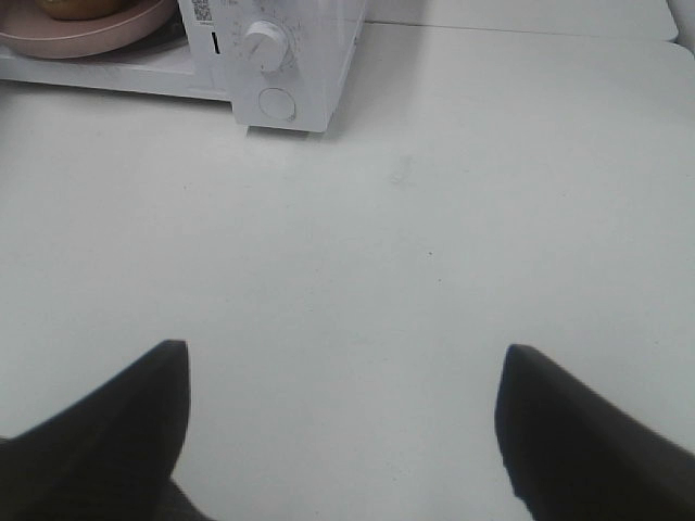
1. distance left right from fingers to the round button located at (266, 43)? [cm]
Left: 6 centimetres
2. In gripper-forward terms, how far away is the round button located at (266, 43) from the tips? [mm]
About 368 millimetres
